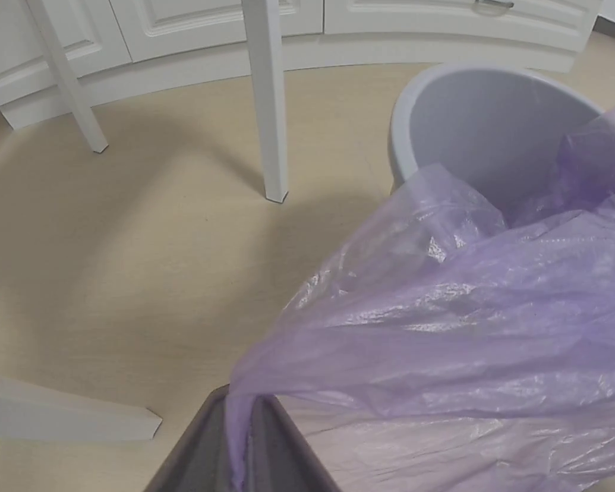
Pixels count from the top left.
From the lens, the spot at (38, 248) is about 14 inches away.
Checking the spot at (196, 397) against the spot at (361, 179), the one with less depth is the spot at (196, 397).
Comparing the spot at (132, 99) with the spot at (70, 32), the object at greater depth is the spot at (132, 99).
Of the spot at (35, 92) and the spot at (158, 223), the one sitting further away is the spot at (35, 92).
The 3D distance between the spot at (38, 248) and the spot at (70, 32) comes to 17 inches.
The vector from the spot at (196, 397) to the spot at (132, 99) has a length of 25 inches.
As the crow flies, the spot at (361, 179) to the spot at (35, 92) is 29 inches.
